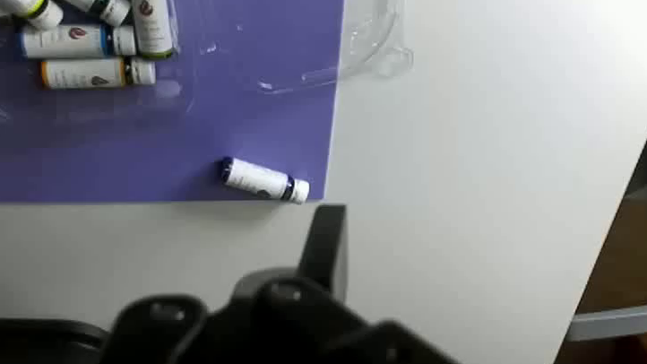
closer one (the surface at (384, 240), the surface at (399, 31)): The surface at (399, 31).
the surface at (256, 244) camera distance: 0.64 metres.
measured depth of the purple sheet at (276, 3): 0.52 metres.
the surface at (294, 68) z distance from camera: 0.55 metres.
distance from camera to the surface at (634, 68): 0.60 metres.
